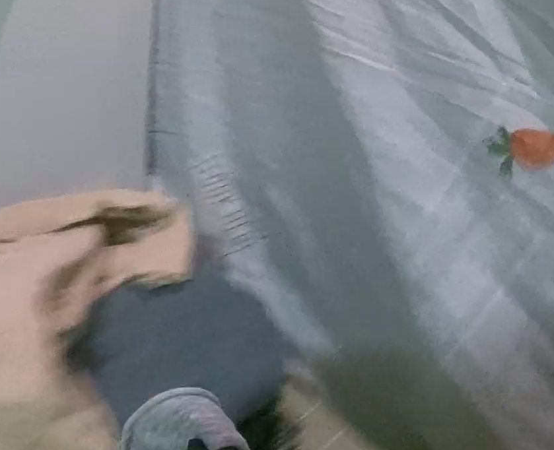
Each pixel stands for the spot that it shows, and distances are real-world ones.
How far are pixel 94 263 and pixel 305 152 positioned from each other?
18.9 cm

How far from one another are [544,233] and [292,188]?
21.3 centimetres

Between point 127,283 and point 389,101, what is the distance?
23.2cm

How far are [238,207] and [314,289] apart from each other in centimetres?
11.5

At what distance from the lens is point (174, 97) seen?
0.538 meters

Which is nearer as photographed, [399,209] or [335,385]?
[399,209]

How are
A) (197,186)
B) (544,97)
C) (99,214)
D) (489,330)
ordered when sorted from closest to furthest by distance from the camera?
1. (544,97)
2. (489,330)
3. (99,214)
4. (197,186)

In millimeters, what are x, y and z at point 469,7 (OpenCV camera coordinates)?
(133, -154, 299)

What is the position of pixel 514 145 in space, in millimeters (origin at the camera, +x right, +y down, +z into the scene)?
(155, -59, 297)

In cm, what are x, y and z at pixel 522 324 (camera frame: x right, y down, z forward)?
(16.9, 5.8, 30.3)

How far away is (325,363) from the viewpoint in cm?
44.9

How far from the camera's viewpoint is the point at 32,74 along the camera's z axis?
46.5cm

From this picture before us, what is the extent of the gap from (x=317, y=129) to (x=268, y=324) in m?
0.158

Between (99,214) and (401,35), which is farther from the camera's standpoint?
(99,214)

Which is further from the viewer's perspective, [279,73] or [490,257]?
[279,73]

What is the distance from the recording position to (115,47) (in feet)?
1.736

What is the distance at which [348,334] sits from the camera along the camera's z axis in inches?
16.34

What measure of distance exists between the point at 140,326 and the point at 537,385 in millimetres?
284

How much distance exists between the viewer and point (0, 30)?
1.394ft

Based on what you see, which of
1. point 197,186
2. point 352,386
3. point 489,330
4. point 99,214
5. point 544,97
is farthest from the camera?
point 197,186

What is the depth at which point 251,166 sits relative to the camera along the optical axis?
463 mm

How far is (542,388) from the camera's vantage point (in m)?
0.297

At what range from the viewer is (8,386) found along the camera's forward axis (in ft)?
0.770
